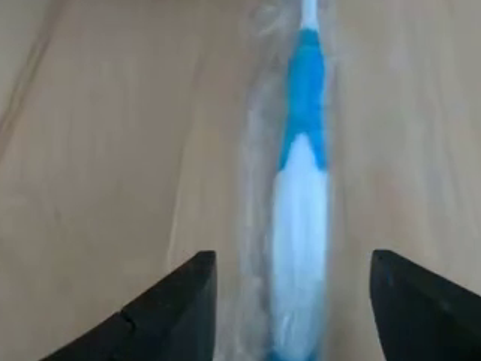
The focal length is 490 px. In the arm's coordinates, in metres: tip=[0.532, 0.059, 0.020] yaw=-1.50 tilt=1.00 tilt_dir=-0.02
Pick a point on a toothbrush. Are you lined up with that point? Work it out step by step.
Toothbrush: pixel (300, 288)
Spot straight below the gripper: (283, 290)
Error right in the picture ≈ 0.004 m
Error up in the picture ≈ 0.001 m
Picture right, in the arm's axes = (cos(yaw), sin(yaw)) = (cos(-1.50), sin(-1.50)) = (0.071, -0.997)
Picture up, in the arm's axes = (-sin(yaw), cos(yaw)) = (0.997, 0.071)
Move = error right × picture right + error up × picture up = 0.004 × (0.071, -0.997) + 0.001 × (0.997, 0.071) = (0.001, -0.004) m
New position = tip + move = (0.532, 0.059) + (0.001, -0.004) = (0.533, 0.055) m
Distance to move = √(0.001² + (-0.004)²) = 0.004 m
Lined up (within 0.02 m)? 0.004 < 0.02, so yes
